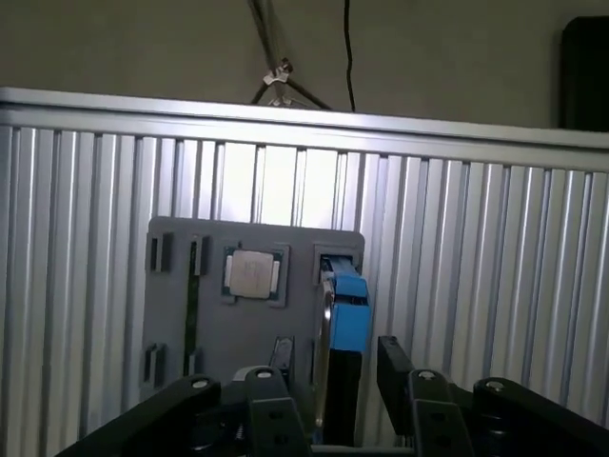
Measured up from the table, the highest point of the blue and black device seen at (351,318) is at 15.9 cm.
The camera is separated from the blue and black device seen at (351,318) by 20.9 cm.
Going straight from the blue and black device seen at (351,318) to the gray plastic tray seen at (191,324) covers 19.9 cm.
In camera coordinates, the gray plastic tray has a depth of 35.3 cm.
